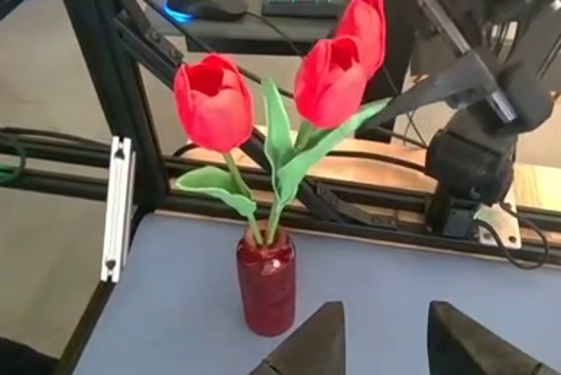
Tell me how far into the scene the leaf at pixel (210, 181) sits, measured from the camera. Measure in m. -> Looks like 0.308 m.
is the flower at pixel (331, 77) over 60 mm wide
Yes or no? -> no
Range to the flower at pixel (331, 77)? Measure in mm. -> 226 mm from the camera.
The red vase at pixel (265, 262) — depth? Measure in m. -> I'd estimate 0.393 m.
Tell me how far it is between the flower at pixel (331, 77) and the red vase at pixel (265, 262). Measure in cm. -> About 20.2 cm, straight-line.
